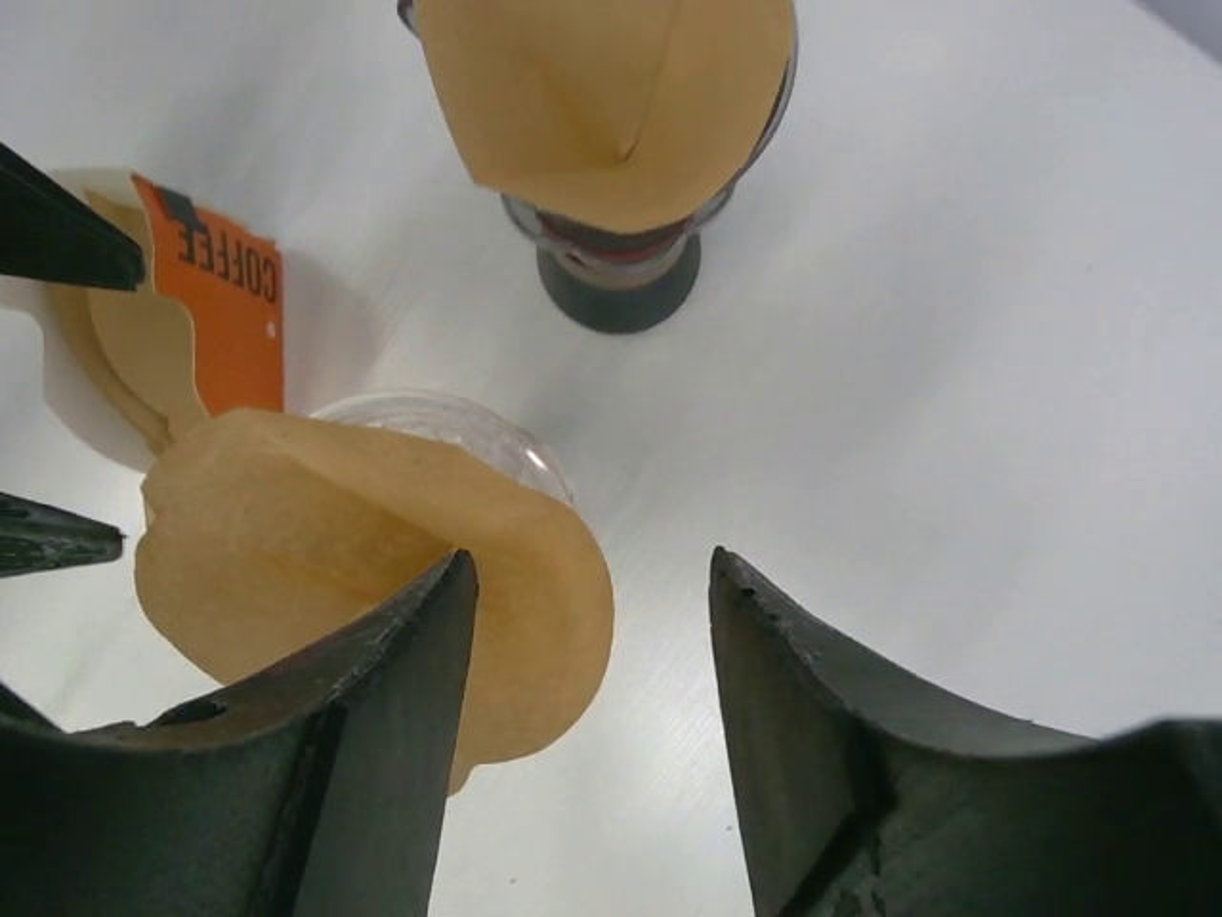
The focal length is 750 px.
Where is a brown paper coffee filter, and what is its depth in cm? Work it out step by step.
Position in the image: (287, 520)
Opposite edges: (150, 475), (598, 684)
Size in pixels = √((598 - 150)² + (684 - 475)²) = 494 px
True size ≈ 12.4 cm
Depth = focal length × true size / size in pixels = 750 × 12.4 / 494 = 18.8 cm
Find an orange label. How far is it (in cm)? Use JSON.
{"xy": [218, 268], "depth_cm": 35.1}
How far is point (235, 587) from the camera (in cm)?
18.6
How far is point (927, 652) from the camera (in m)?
0.419
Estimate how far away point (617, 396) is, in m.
0.422
